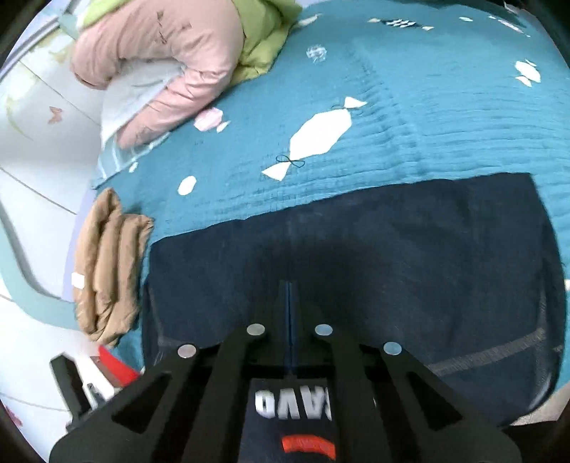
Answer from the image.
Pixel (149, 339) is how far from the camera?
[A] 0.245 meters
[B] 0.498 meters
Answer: [A] 0.245 meters
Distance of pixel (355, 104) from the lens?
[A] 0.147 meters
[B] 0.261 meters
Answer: [B] 0.261 meters
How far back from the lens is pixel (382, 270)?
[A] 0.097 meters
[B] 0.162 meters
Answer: [B] 0.162 meters
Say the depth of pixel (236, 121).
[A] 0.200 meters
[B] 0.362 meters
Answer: [B] 0.362 meters
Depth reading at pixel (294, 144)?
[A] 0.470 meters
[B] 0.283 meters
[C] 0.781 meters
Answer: [B] 0.283 meters
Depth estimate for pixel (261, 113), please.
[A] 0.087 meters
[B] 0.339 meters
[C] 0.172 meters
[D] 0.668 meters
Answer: [B] 0.339 meters
